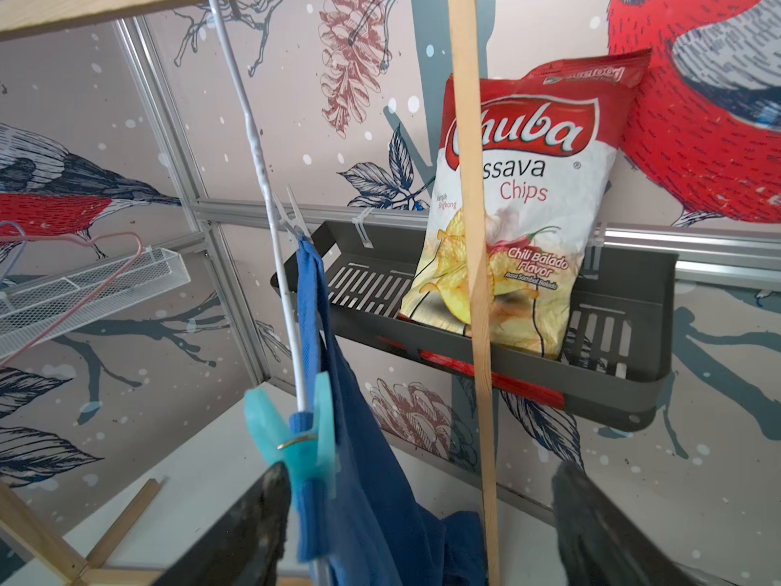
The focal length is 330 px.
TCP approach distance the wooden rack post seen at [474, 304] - 121 mm
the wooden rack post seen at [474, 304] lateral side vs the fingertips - right
